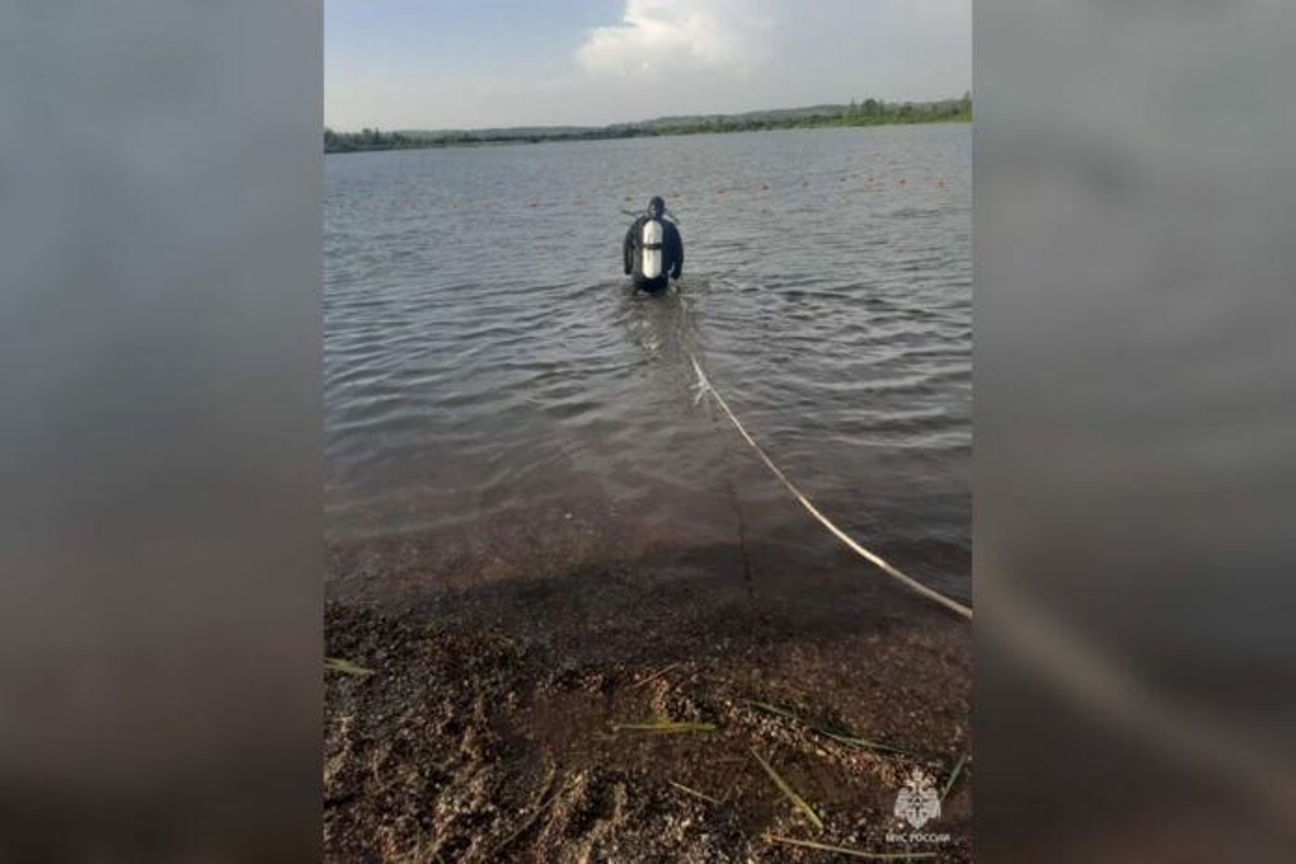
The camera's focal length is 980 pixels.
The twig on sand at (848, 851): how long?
0.33 m
